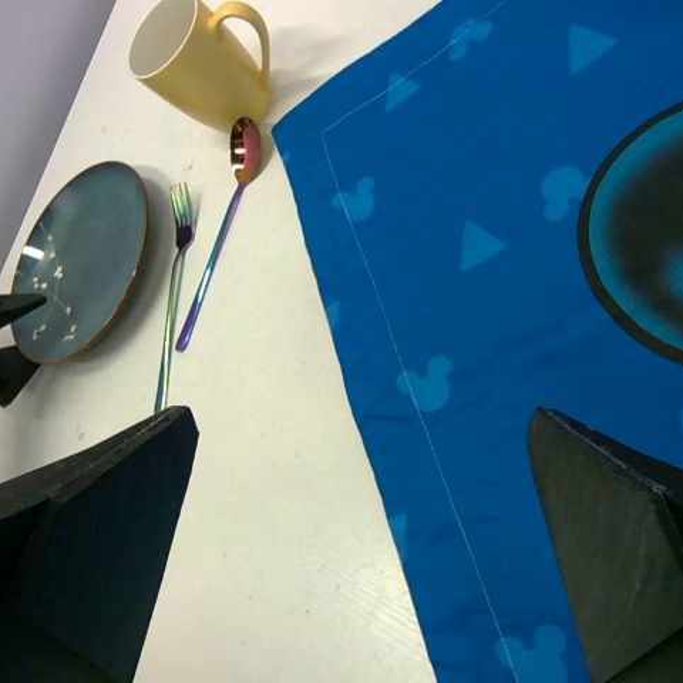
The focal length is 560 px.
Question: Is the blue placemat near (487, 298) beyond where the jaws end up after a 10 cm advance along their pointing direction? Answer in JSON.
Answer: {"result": true}

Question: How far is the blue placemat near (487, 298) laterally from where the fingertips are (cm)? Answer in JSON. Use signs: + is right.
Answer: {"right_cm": 7.7}

